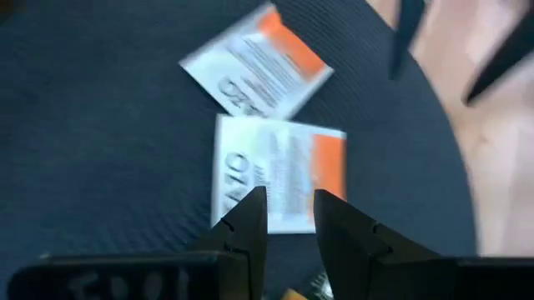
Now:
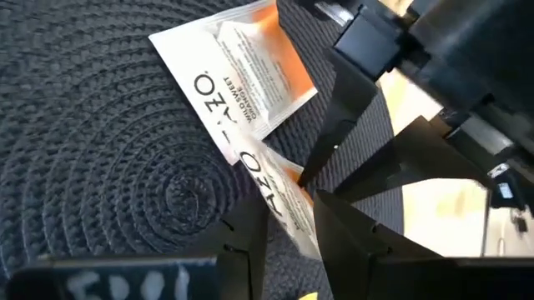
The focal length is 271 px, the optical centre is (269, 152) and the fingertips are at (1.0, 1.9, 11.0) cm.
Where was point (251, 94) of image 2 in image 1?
[269, 87]
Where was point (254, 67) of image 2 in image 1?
[267, 65]
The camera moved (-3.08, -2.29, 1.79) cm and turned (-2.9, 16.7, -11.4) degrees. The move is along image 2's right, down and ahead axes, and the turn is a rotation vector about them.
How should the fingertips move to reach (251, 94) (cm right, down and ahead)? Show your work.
Match in image 1: (269, 87)
Lens distortion: small
Without the rotation = (269, 87) rotated by (2.9, -16.7, 11.4) degrees = (203, 63)
Parallax in x = 203 - 251 = -48 px
Pixels from centre = 203 - 269 = -66 px
Depth = (focal length * move right - pixels from centre * move ahead) / parallax = (271 * (-3.08) - (-66) * 1.79) / (-48) = (-834.68 - (-118.14)) / (-48) = -716.54 / (-48) = 14.9 cm
Right of the camera = (x - centre x) * depth / focal length = (251 - 269) * 14.9 / 271 = -1.0 cm
Down from the camera = (y - centre y) * depth / focal length = (94 - 152) * 14.9 / 271 = -3.2 cm
From the fingertips = (right, down, depth) - fingertips = (-1.0, -3.2, 14.9) - (1.0, 1.9, 11.0) = (-2.0, -5.1, 3.9) cm
Between the fingers? no
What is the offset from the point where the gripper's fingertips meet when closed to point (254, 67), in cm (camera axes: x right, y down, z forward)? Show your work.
Match in image 1: (267, 65)
Lens distortion: small
Without the rotation = (267, 65) rotated by (2.9, -16.7, 11.4) degrees = (205, 39)
Parallax in x = 205 - 254 = -49 px
Pixels from centre = 205 - 269 = -64 px
Depth = (focal length * move right - pixels from centre * move ahead) / parallax = (271 * (-3.08) - (-64) * 1.79) / (-49) = (-834.68 - (-114.56)) / (-49) = -720.12 / (-49) = 14.7 cm
Right of the camera = (x - centre x) * depth / focal length = (254 - 269) * 14.7 / 271 = -0.8 cm
Down from the camera = (y - centre y) * depth / focal length = (67 - 152) * 14.7 / 271 = -4.6 cm
From the fingertips = (right, down, depth) - fingertips = (-0.8, -4.6, 14.7) - (1.0, 1.9, 11.0) = (-1.8, -6.5, 3.7) cm
Between the fingers? no
